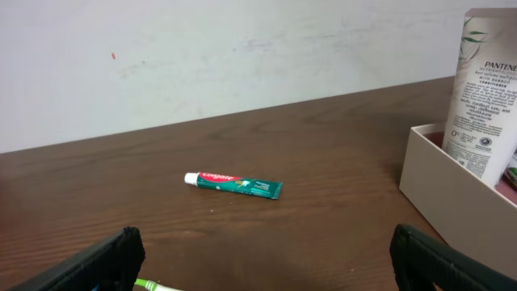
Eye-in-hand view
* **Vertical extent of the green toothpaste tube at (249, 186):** 2.1 centimetres
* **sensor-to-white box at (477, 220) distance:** 21.9 centimetres
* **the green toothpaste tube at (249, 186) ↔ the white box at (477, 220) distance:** 24.9 centimetres
